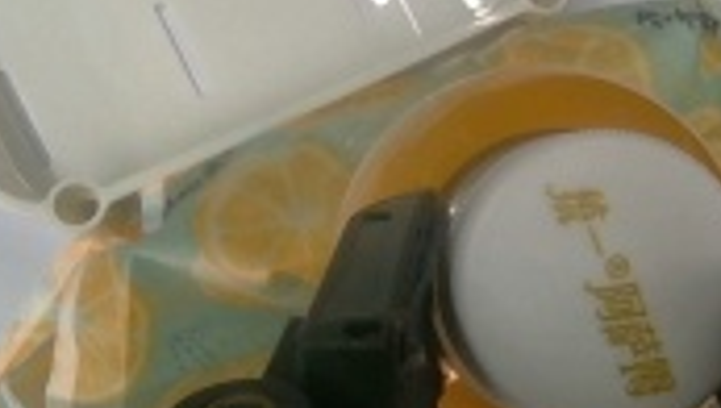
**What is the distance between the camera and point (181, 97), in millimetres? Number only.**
320

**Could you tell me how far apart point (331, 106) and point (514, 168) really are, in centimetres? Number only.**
19.2

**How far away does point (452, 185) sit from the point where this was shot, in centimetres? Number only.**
11.7

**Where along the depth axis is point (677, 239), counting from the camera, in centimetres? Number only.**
9.0

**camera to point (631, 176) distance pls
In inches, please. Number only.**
3.6

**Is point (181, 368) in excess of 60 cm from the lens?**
Nope

